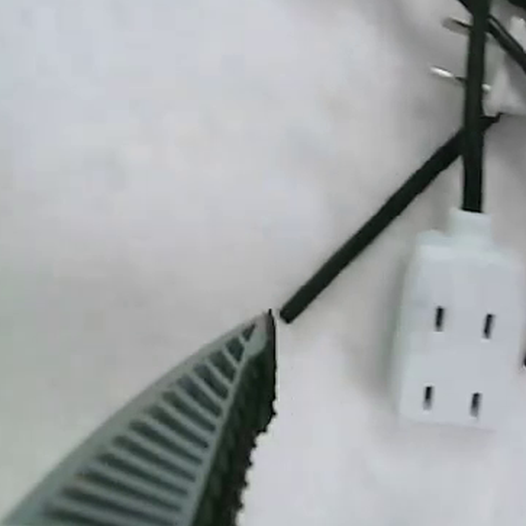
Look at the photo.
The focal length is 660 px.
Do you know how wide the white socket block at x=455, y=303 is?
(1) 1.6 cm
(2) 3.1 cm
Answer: 2
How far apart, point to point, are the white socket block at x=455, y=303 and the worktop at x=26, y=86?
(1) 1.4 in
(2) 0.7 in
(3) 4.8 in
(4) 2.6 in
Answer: 3
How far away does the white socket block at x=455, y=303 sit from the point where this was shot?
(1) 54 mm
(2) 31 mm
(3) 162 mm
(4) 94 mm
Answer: 3
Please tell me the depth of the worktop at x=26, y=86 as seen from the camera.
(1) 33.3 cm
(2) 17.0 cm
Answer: 2
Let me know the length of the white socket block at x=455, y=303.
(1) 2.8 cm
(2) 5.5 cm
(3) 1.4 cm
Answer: 2
